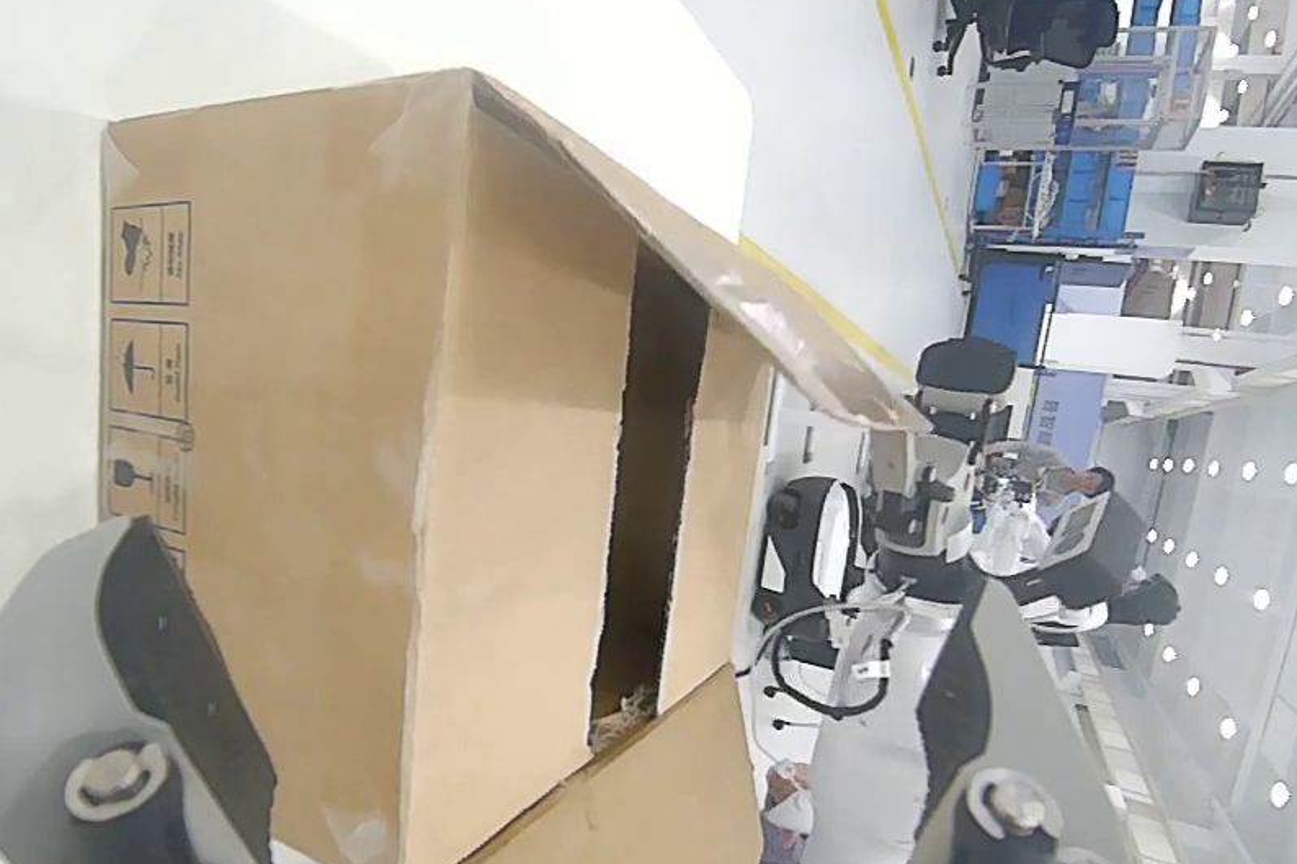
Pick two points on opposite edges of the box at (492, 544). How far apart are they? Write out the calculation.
Actual span ≈ 37.9 cm
Edge pixels: (107, 277), (737, 715)
Span in pixels = sqrt((737 - 107)^2 + (715 - 277)^2) = 767 px
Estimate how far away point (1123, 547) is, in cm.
41.4
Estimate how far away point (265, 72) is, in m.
0.32
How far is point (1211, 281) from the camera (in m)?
6.88
